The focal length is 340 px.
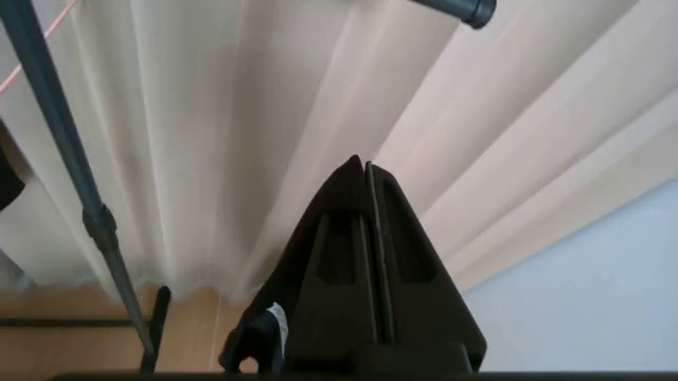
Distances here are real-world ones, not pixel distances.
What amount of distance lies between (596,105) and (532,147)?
0.12 metres

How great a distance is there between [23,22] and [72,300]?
3.788ft

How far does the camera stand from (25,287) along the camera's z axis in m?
1.06

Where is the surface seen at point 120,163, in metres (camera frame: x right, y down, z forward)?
(-0.457, -0.056, 0.724)

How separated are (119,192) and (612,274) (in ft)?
3.80

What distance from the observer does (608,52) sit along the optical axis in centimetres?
49.4

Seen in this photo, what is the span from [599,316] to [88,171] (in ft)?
3.43

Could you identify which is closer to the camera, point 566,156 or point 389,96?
point 389,96

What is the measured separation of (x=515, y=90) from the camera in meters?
0.55

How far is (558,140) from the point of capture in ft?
2.08

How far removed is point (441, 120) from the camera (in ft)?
1.97

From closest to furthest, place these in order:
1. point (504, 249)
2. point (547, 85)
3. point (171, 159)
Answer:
point (547, 85)
point (171, 159)
point (504, 249)

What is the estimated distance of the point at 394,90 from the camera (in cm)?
55.1

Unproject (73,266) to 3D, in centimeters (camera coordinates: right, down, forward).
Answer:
(-79.1, 22.8, 102.9)

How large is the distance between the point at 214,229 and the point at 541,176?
823 mm

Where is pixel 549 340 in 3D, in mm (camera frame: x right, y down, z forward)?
(561, 401, 923)

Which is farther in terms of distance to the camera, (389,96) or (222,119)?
(222,119)

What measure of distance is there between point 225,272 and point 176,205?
16.32 inches

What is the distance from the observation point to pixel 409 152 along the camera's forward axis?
66.9cm

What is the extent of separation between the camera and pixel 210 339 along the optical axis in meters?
1.16

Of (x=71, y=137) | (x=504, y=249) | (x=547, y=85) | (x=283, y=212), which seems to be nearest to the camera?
(x=71, y=137)

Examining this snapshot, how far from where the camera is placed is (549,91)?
546 millimetres
